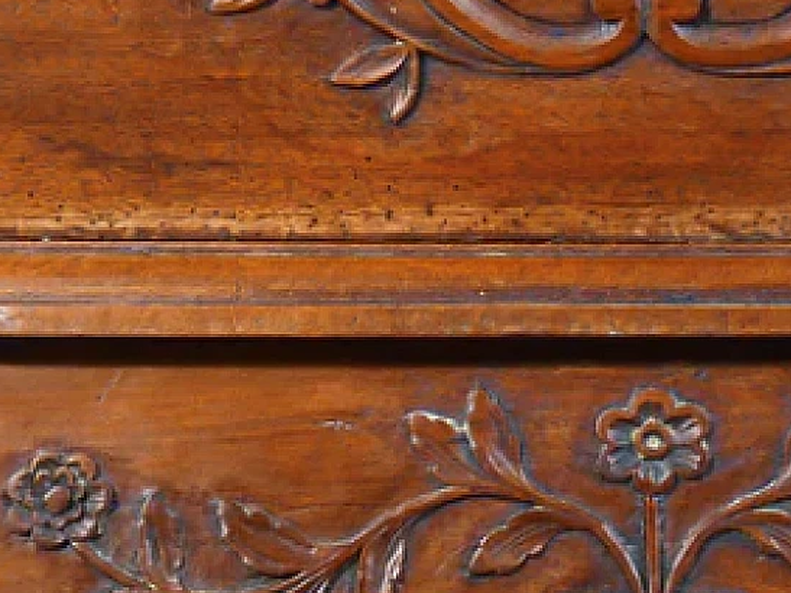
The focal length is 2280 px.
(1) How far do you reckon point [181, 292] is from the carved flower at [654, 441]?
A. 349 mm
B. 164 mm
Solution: B. 164 mm
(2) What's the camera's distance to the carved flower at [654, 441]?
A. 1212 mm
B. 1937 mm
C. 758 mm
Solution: C. 758 mm
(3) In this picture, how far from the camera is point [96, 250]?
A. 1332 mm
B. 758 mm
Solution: B. 758 mm
